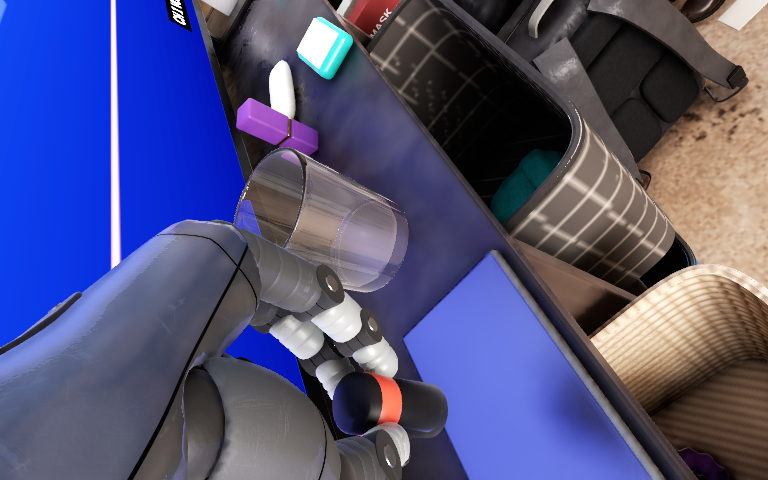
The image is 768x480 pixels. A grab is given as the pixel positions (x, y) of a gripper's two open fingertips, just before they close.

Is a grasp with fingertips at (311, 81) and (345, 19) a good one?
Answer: Yes

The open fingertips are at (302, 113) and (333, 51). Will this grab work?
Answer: No

